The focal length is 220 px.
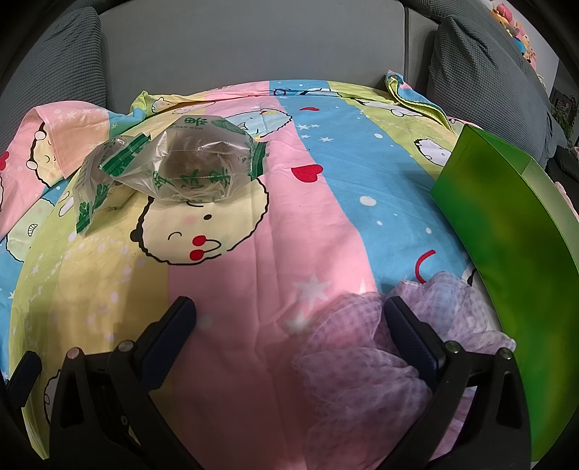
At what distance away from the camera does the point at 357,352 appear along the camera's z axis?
0.249 feet

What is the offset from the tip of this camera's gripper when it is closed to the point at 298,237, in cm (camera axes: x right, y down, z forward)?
(0.4, -3.5, 0.4)

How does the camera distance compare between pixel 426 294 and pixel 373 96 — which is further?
pixel 373 96

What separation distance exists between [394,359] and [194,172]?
14.4cm

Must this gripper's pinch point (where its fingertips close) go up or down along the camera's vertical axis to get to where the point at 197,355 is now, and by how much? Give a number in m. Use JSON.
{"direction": "down", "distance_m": 0.022}

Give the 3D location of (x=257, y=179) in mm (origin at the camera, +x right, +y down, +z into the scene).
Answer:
(-26, -45, 171)

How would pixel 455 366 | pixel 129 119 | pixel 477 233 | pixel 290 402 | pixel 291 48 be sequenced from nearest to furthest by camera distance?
pixel 455 366, pixel 290 402, pixel 477 233, pixel 129 119, pixel 291 48

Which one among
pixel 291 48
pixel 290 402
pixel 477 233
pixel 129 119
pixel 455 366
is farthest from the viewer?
pixel 291 48

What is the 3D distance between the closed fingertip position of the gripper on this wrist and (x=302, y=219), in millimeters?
49

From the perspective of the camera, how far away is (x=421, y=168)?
0.20m

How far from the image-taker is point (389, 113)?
0.31m

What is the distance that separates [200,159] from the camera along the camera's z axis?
121mm

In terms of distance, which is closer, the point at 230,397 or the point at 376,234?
the point at 230,397

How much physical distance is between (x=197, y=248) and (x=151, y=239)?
38 millimetres

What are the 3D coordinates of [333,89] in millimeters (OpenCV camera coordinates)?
(82, -278, 353)

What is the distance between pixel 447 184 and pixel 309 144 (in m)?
0.14

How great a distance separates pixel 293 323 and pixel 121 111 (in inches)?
21.89

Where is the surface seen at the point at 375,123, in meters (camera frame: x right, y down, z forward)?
(0.119, -0.157, 0.266)

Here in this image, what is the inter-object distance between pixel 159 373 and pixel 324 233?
11.5cm

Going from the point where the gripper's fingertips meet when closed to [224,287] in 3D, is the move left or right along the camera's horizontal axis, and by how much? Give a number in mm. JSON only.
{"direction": "left", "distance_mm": 36}

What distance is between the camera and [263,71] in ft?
1.21

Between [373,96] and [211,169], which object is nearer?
[211,169]

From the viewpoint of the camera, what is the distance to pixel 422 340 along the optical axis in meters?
0.07

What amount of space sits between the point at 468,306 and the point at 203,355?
14.2 cm

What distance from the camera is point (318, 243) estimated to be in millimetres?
130

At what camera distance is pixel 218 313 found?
4.11 inches

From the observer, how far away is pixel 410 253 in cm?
12.9
